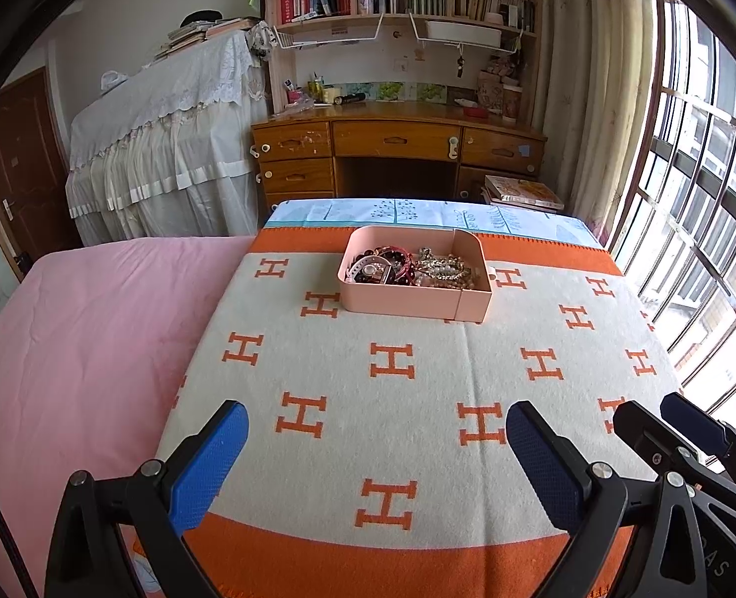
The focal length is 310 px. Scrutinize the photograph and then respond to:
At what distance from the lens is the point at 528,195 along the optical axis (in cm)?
85.4

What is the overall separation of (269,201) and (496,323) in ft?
4.050

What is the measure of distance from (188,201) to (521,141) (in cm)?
144.4

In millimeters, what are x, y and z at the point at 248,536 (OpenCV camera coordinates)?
(-104, 200, 188)

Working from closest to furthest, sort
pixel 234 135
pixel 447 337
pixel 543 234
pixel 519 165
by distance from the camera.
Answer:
pixel 447 337
pixel 543 234
pixel 519 165
pixel 234 135

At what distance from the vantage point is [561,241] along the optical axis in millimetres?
487

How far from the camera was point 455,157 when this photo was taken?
105.8 cm

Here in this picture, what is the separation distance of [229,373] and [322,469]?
15.3 centimetres

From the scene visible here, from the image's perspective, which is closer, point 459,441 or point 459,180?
point 459,441

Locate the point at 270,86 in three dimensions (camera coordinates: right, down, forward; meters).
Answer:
(-0.464, -1.016, 1.147)

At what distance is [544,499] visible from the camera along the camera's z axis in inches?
2.67

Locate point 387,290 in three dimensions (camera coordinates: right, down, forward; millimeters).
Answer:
(22, -9, 339)

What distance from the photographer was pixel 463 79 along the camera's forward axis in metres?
1.216

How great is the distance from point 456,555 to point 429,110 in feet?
4.680

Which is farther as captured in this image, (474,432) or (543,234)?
(543,234)

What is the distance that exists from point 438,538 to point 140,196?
5.555 ft

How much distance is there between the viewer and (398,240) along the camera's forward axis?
1.437ft

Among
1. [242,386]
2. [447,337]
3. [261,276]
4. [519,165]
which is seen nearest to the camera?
[242,386]

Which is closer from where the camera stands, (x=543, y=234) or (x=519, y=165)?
(x=543, y=234)

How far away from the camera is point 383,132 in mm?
1041

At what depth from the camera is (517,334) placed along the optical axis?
33.5 cm

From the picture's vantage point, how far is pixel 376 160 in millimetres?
1387

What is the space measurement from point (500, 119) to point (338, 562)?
1474 mm
